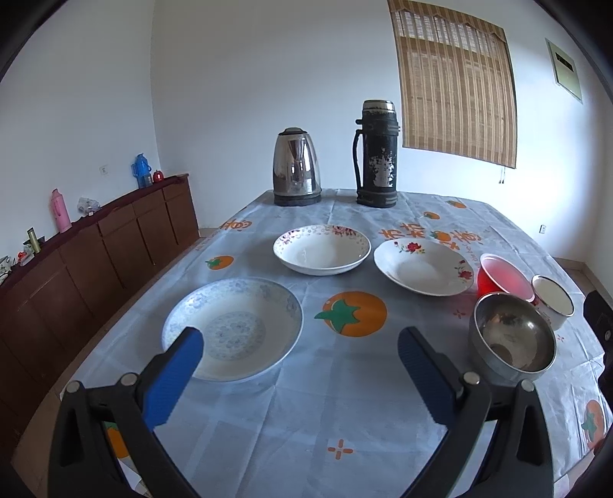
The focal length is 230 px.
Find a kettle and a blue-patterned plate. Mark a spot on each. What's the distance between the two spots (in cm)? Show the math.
Kettle: pixel (296, 172), depth ≈ 68.9 cm
Blue-patterned plate: pixel (233, 328), depth ≈ 28.6 cm
Offset in the image plane ≈ 37.0 cm
Depth offset = 68.9 - 28.6 = 40.3 cm
Total distance = sqrt(offset in the image plane^2 + depth offset^2) = sqrt(37.0^2 + 40.3^2) = 54.7 cm
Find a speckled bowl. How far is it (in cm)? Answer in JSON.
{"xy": [322, 249], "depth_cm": 46.3}
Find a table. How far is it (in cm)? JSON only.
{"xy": [345, 421], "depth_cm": 17.8}
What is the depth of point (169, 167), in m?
2.270
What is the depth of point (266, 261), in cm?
43.6
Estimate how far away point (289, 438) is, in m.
0.167
